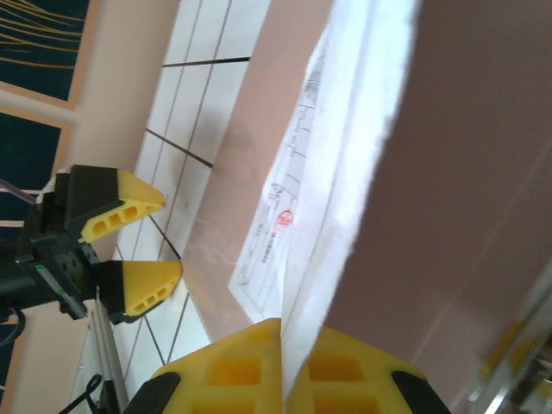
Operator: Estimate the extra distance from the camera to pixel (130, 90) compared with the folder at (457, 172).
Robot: 16.4 inches
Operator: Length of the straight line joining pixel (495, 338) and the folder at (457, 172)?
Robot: 2.4 inches
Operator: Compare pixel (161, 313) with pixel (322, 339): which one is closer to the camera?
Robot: pixel (322, 339)
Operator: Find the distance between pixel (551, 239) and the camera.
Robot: 4.2 inches
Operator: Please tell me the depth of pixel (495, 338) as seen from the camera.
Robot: 4.5 inches
